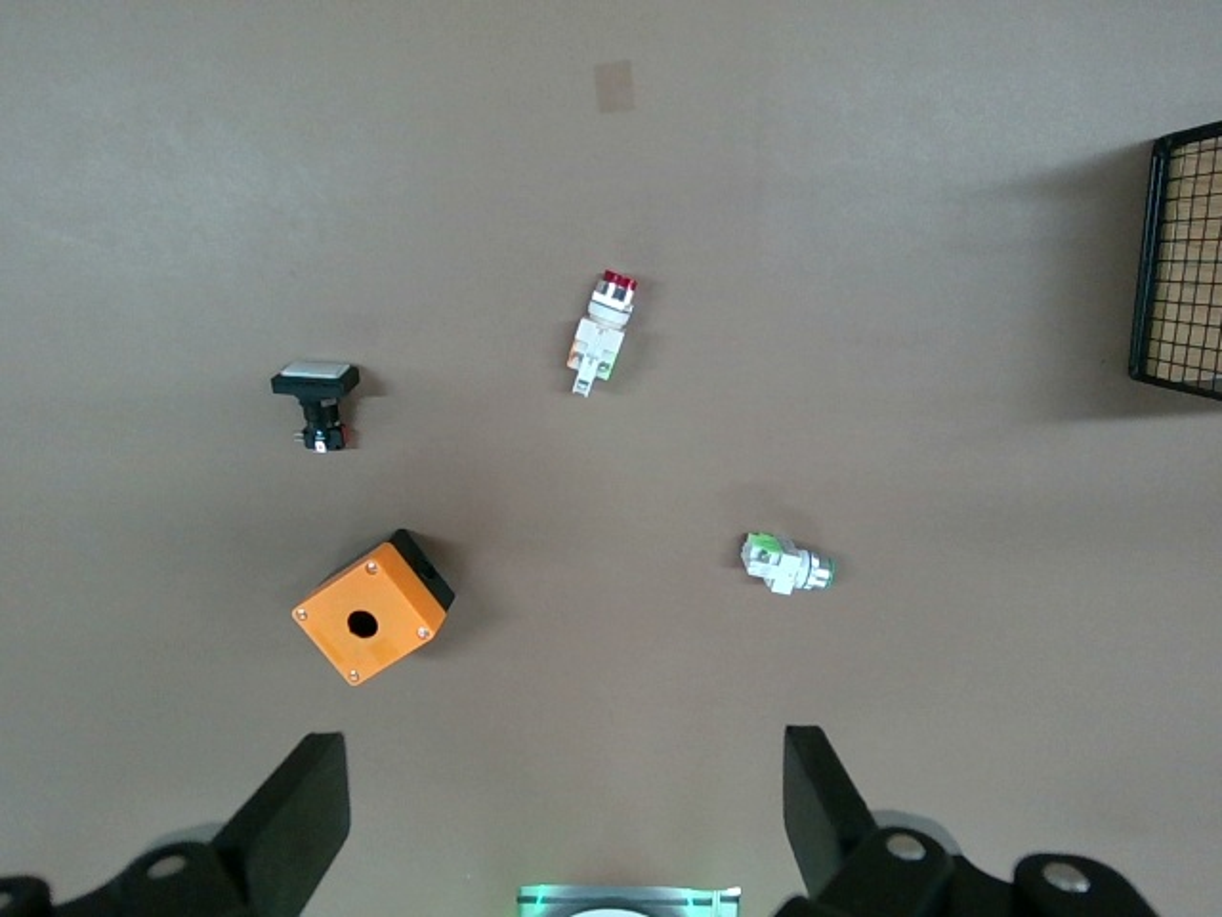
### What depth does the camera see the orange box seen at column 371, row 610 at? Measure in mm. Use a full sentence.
Relative to the camera, the orange box seen at column 371, row 610 sits at a depth of 514 mm.

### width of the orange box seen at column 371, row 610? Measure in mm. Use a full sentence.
A grasp on the orange box seen at column 371, row 610 requires a jaw opening of about 95 mm.

